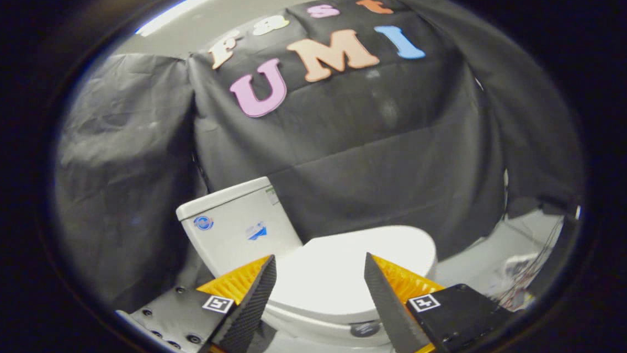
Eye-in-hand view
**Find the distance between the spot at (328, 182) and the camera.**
75.0 cm

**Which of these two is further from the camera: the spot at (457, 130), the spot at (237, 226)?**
the spot at (457, 130)

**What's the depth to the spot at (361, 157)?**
70.9 cm

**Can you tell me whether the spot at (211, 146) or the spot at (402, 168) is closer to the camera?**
the spot at (402, 168)

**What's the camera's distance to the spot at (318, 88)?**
68.7 cm

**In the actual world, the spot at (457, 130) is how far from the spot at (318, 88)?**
65.5 cm

